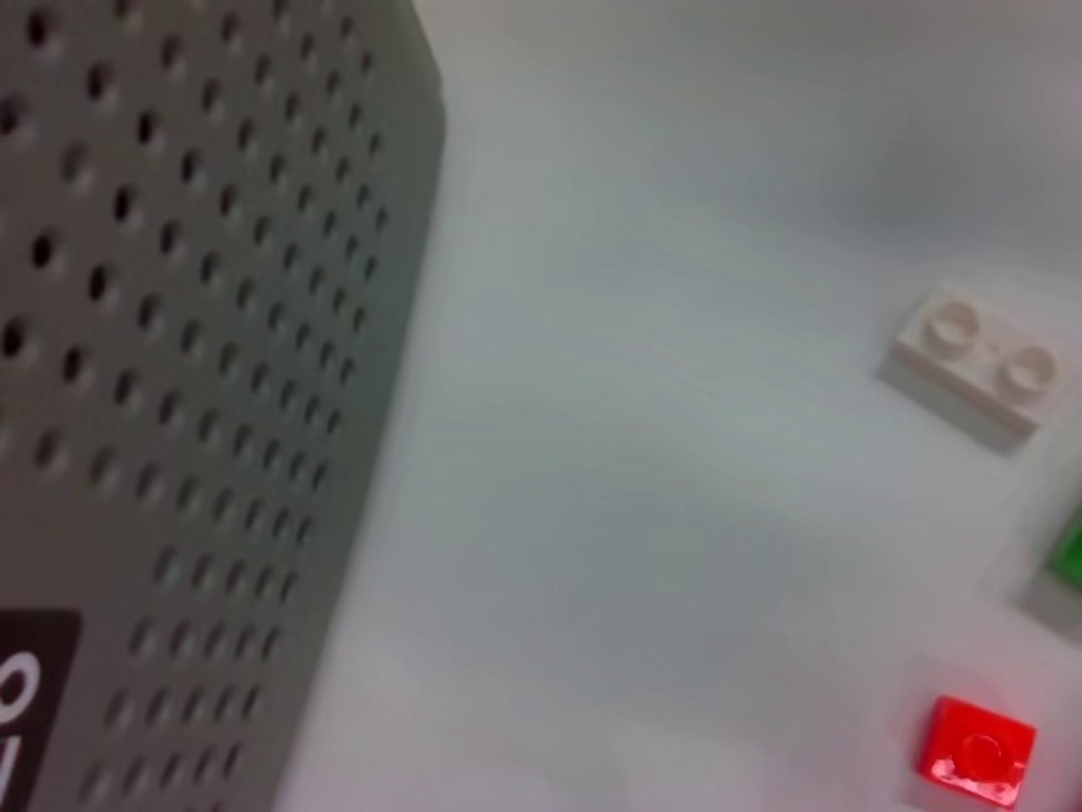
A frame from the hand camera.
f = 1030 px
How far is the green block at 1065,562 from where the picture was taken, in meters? 0.190 meters or so.
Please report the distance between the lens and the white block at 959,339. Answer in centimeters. 20.2 centimeters or so.
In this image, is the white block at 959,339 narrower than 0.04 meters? yep
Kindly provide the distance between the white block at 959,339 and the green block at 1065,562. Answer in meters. roughly 0.046 meters
